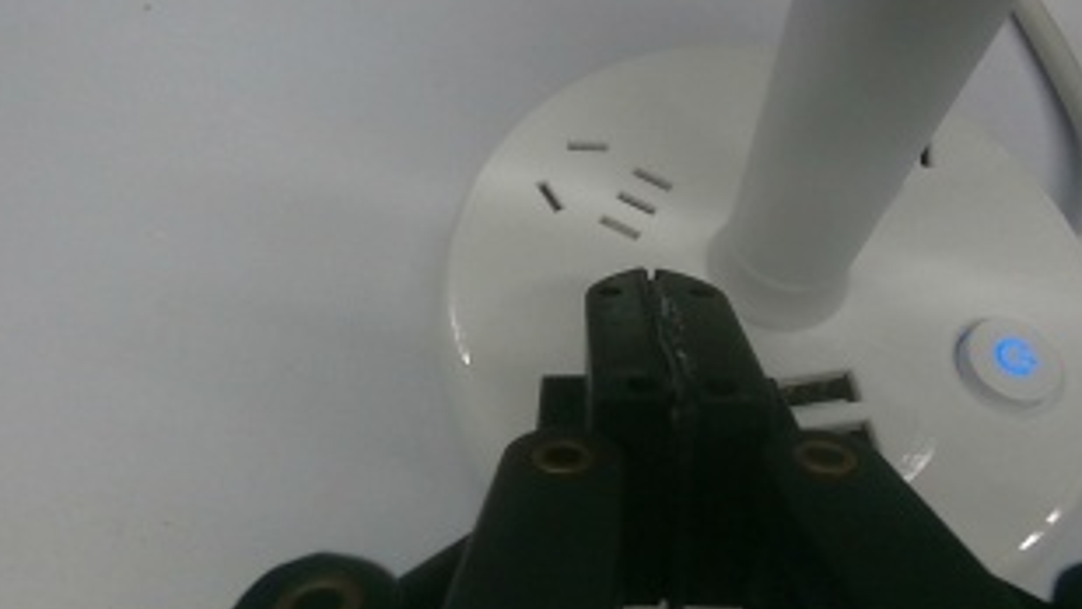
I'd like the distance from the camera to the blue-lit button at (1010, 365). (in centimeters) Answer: 12.3
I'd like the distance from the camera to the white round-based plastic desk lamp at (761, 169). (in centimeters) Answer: 11.0
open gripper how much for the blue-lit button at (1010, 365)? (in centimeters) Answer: 1.6
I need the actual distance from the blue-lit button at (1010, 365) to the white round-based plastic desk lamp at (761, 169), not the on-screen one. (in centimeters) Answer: 5.4
